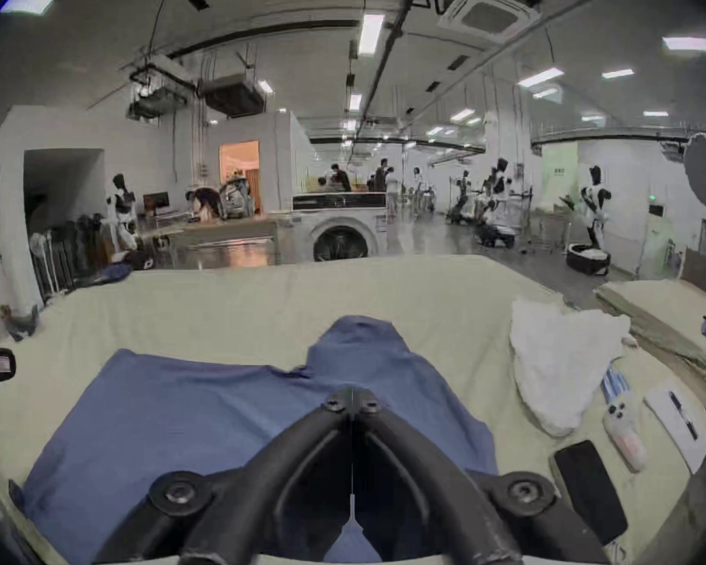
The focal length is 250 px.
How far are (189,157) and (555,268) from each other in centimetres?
761.7

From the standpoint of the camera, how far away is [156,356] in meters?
0.398

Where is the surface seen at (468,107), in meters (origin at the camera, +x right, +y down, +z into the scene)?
(3.450, -5.181, 5.702)

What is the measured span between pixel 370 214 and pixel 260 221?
655 mm

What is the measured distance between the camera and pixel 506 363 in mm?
379

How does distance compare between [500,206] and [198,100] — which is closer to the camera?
[500,206]

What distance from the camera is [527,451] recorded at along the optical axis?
217mm

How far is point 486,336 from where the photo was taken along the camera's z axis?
0.465 m

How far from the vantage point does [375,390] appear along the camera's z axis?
34.9 cm

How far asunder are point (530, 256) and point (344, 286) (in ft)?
12.963

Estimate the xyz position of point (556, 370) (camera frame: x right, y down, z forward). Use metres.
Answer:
(0.344, 0.149, 0.312)

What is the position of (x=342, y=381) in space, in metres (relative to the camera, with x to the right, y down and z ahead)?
(-0.017, 0.153, 0.365)

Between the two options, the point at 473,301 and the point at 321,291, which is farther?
the point at 321,291

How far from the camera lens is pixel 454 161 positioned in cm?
646.4

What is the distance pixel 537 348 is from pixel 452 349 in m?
0.172

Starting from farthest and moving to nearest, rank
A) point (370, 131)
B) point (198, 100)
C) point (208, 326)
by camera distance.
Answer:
point (370, 131), point (198, 100), point (208, 326)

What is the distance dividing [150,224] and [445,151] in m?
8.013

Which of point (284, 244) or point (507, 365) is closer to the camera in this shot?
point (507, 365)

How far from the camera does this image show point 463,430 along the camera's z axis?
0.873 feet

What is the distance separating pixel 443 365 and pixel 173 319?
65.4 centimetres

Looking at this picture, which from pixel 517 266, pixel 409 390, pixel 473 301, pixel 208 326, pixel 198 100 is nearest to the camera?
pixel 409 390

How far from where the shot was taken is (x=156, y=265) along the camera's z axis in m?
3.187

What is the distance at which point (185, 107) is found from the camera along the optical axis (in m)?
4.173
